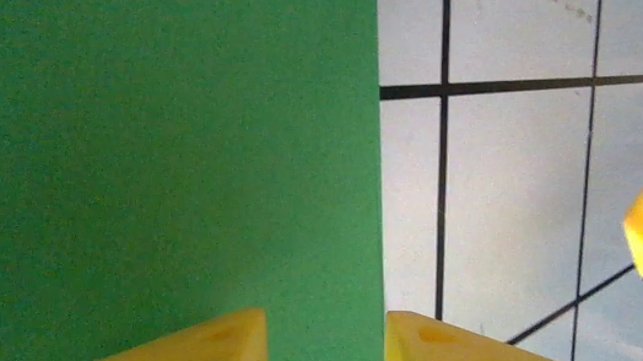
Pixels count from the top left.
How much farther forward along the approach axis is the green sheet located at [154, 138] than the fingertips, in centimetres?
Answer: 1.7 cm
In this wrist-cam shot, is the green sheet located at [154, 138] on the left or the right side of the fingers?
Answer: left
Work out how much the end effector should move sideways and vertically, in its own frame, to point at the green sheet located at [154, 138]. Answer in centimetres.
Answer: 3.3 cm to the left, 3.3 cm up
